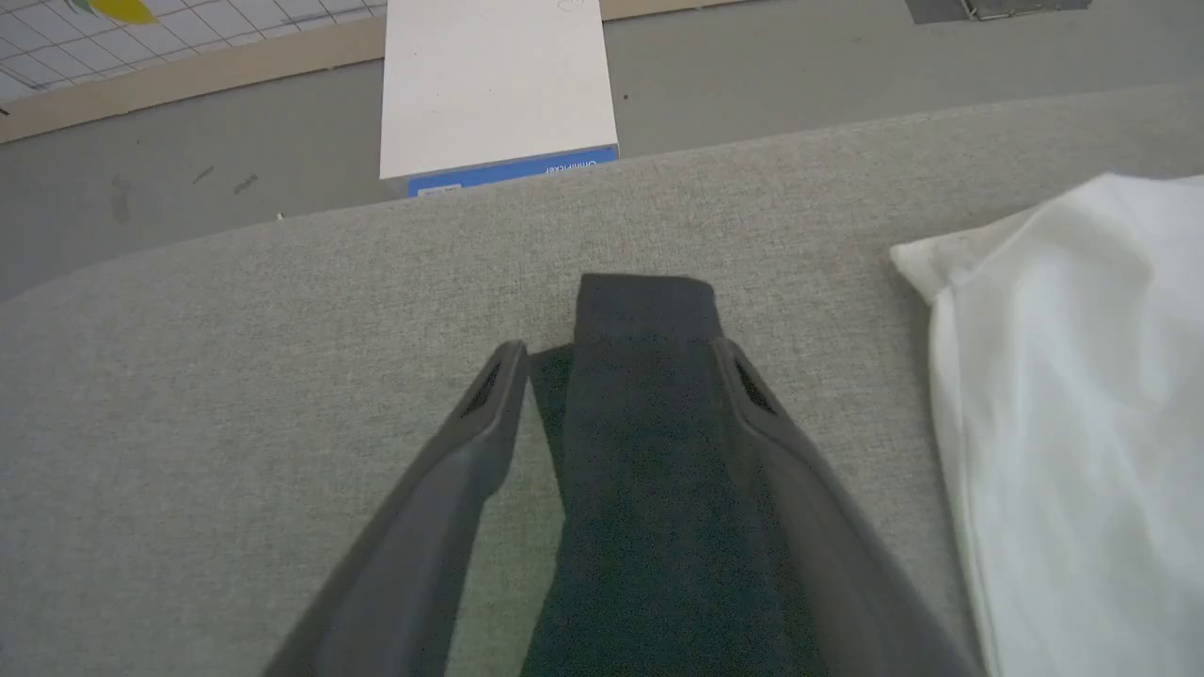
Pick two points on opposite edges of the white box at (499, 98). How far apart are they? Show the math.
Real span ≈ 23.0 cm
Edges: (382, 98), (611, 98)
Span in the image = 611 − 382 = 229 px
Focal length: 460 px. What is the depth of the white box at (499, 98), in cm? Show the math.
Distance = focal length × real span / span in the image = 460 × 23.0 / 229 = 46.2 cm
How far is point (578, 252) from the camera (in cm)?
15.3
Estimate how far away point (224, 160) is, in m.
0.641
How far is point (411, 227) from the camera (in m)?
0.168
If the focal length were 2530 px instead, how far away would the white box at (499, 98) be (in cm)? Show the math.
Distance = focal length × real span / span in the image = 2530 × 23.0 / 229 = 254.1 cm
